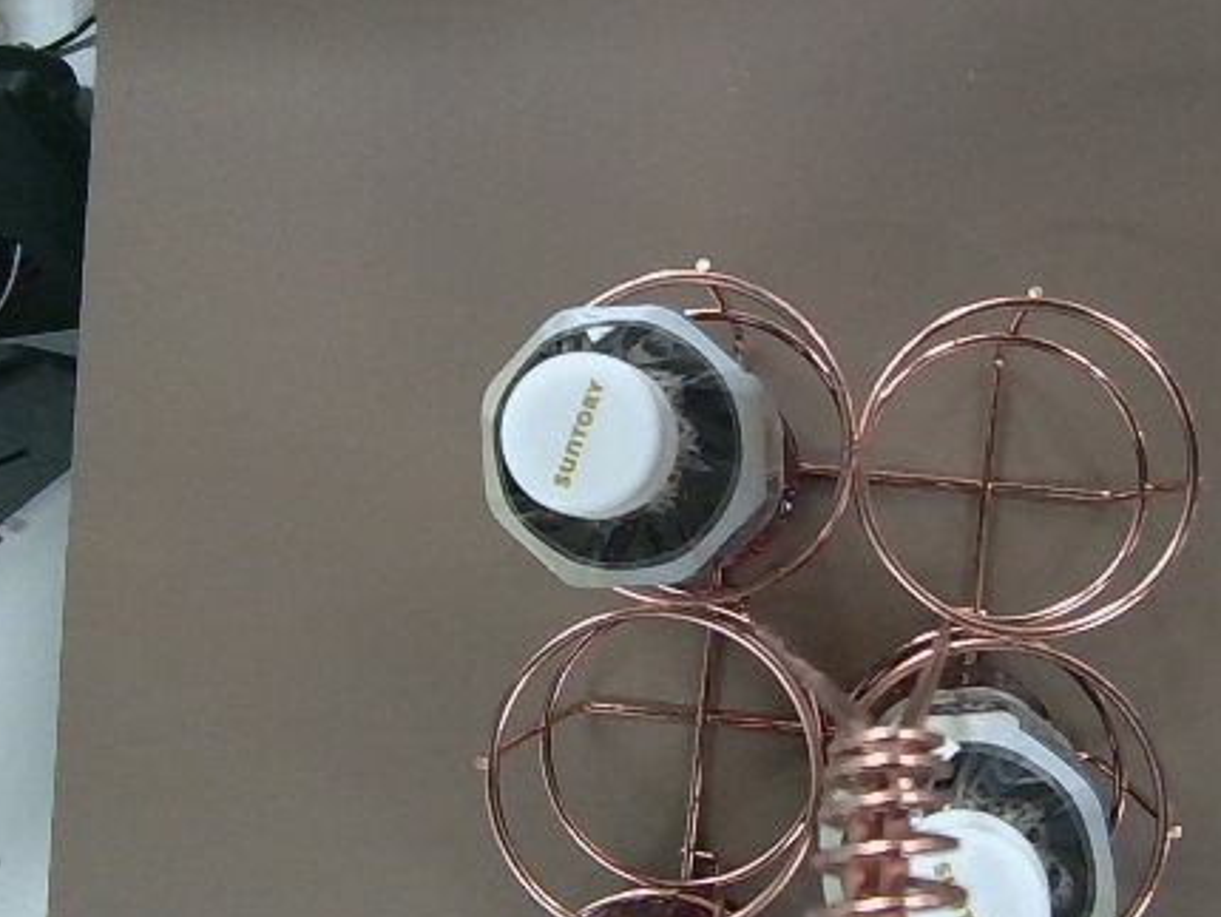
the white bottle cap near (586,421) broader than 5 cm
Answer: No
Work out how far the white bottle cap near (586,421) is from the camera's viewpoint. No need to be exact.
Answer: Approx. 24 cm
